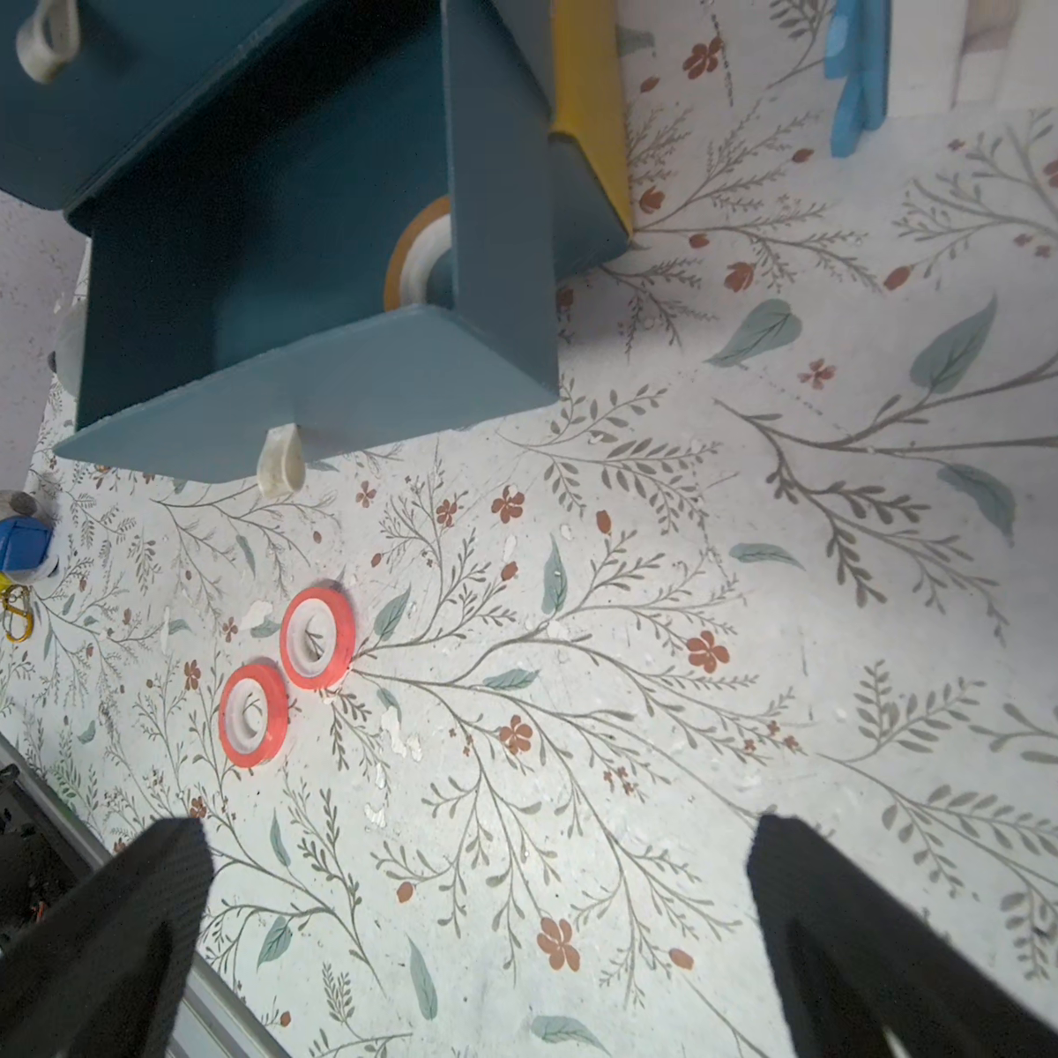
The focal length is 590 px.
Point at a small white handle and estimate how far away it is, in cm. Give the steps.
Location: (47, 38)
Edges: (16, 41), (80, 41)
Span in the image = 80 − 16 = 64 px
Real span ≈ 1.6 cm
Depth = focal length × real span / span in the image = 590 × 1.6 / 64 = 14.8 cm
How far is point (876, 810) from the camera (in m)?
0.188
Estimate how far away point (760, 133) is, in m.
0.242
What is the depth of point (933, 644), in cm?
18.7
